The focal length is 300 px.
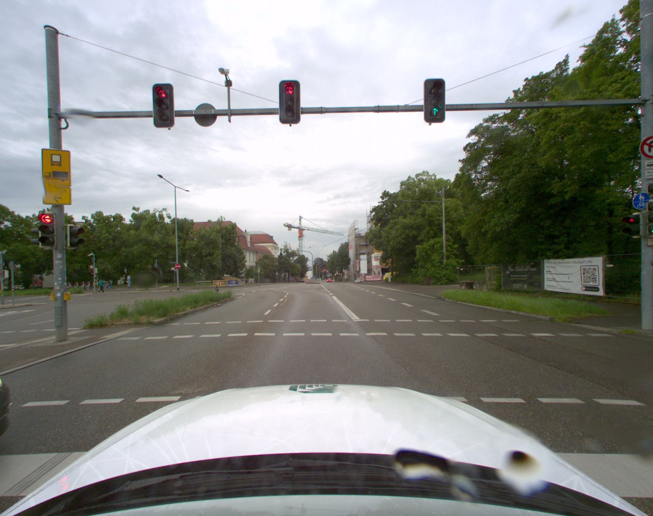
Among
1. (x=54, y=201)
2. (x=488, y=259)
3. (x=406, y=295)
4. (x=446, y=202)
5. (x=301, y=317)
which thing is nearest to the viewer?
(x=54, y=201)

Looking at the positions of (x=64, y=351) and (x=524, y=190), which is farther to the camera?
(x=524, y=190)

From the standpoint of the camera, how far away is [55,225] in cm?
5431

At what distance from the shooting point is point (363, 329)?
801 cm

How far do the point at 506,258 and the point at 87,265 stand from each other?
57.5 m

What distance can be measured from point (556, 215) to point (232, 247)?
51288mm

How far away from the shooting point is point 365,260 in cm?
7256

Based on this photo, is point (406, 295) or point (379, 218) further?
point (379, 218)

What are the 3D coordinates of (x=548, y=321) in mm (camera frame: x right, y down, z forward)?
(7010, 2006, 9867)

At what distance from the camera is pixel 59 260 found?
43378mm

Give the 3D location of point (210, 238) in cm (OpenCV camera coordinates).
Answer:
(-1976, -316, 4955)

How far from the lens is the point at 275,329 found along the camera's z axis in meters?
8.05

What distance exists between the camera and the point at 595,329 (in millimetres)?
8372

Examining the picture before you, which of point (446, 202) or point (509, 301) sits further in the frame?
point (446, 202)

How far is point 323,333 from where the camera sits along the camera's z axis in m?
7.61

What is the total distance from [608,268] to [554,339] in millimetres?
12476

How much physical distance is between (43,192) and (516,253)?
22940mm

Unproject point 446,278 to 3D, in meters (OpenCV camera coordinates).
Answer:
(13.29, 2.26, 34.05)

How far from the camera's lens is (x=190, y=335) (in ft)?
24.4

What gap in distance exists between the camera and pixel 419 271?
122ft

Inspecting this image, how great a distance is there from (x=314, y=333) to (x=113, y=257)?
173 feet

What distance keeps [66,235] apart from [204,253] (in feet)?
80.7

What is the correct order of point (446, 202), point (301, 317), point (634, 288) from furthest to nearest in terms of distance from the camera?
point (446, 202) > point (634, 288) > point (301, 317)
